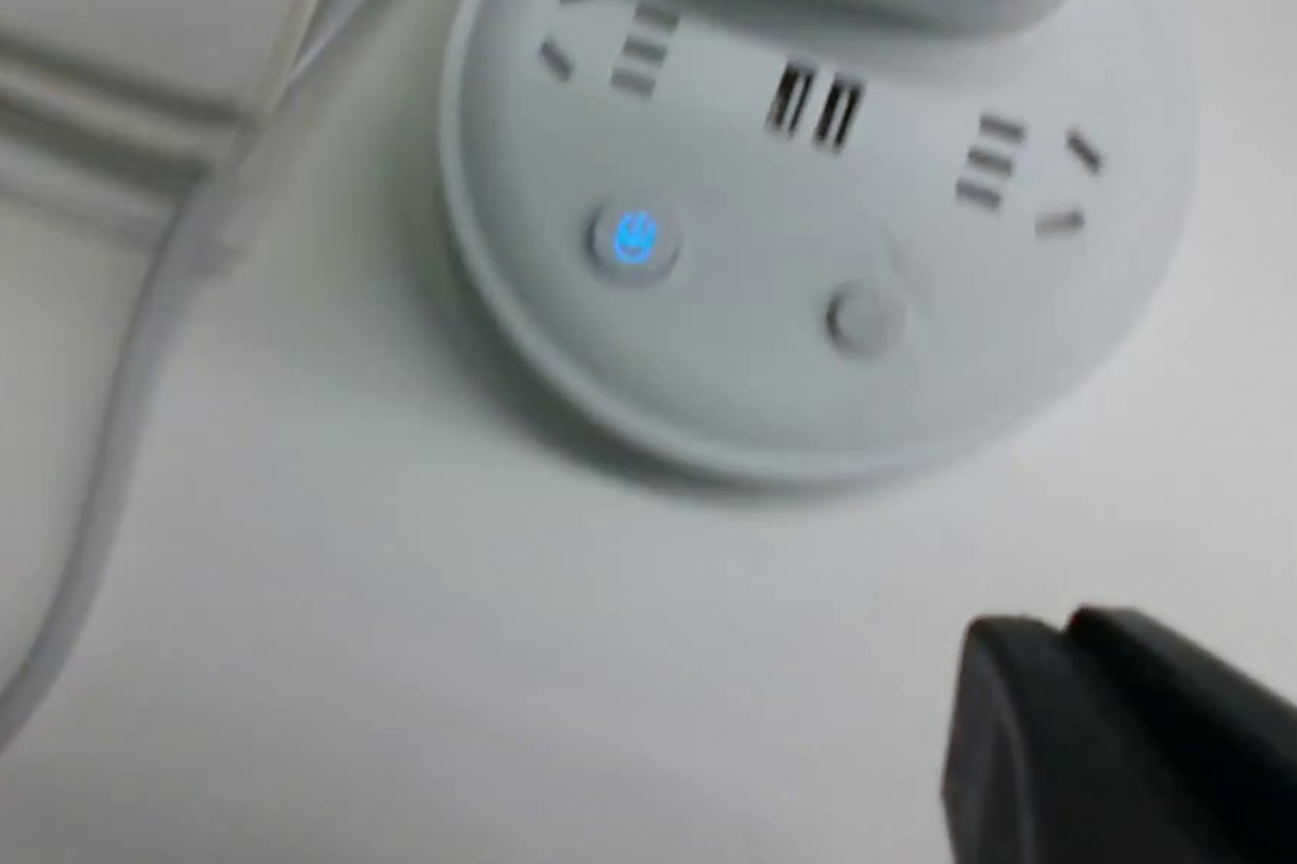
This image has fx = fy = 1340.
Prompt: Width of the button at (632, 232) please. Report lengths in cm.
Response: 1.6 cm.

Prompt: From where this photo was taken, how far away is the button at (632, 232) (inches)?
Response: 9.6 in.

